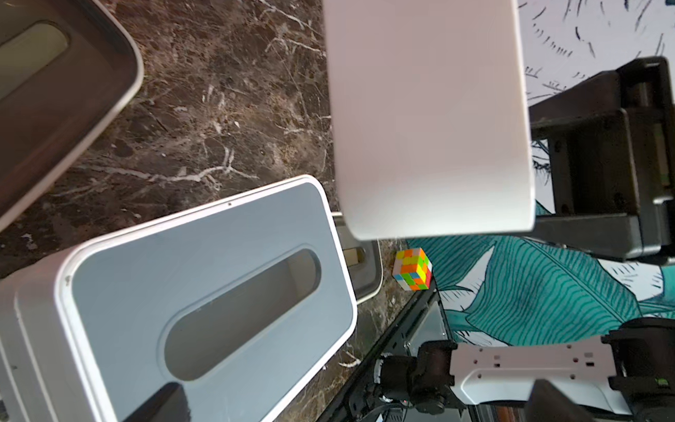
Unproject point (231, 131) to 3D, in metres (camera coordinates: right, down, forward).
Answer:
(-0.134, -0.095, 0.446)

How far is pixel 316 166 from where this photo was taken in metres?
0.57

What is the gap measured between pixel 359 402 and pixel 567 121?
487 mm

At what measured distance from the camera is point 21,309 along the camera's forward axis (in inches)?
6.88

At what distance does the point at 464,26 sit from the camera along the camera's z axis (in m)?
0.10

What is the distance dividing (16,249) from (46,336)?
6.38 inches

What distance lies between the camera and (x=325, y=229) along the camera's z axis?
0.28 metres

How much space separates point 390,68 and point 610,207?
0.16m

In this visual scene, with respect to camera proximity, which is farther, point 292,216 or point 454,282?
point 454,282

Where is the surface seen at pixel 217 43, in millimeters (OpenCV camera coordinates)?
(-154, -202, 453)

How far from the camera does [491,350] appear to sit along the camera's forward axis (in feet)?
1.56

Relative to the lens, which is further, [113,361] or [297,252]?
[297,252]

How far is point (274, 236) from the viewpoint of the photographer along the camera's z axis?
0.23m

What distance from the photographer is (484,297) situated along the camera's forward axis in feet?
2.59

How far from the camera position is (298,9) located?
0.60 meters

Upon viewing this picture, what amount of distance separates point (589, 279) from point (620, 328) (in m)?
0.33

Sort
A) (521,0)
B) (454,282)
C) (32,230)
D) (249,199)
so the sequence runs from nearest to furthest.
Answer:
(249,199) < (32,230) < (521,0) < (454,282)

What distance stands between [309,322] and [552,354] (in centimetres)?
34.6

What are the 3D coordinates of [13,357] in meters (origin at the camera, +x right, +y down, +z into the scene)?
(-0.179, 0.076, 0.204)

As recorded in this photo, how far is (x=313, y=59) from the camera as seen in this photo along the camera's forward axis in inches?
24.11

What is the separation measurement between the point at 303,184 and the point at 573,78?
58.6 cm

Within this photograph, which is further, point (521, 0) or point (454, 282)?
point (454, 282)

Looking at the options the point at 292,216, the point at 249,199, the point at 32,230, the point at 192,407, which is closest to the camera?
the point at 192,407
